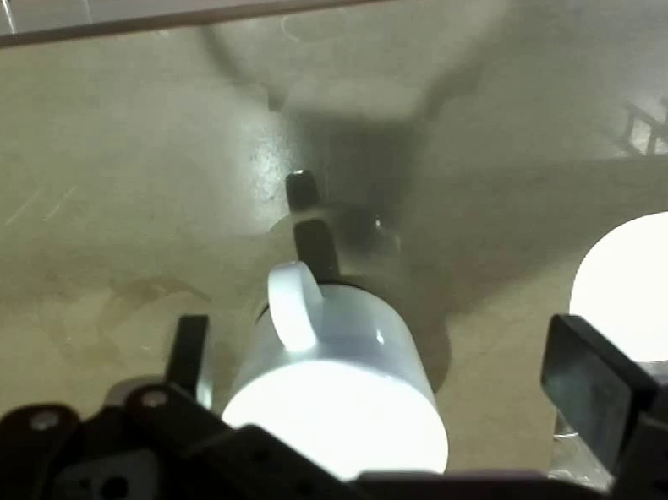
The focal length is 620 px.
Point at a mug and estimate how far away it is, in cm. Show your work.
Position in the image: (331, 386)
Edges: (252, 339), (443, 425)
Apparent size = sqrt((443 - 252)**2 + (425 - 339)**2) = 209 px
Real size ~ 8.2 cm
Distance = focal length * real size / apparent size = 620 * 8.2 / 209 = 24.3 cm
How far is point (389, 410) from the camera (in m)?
0.229
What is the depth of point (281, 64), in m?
0.239
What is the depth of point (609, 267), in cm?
27.0
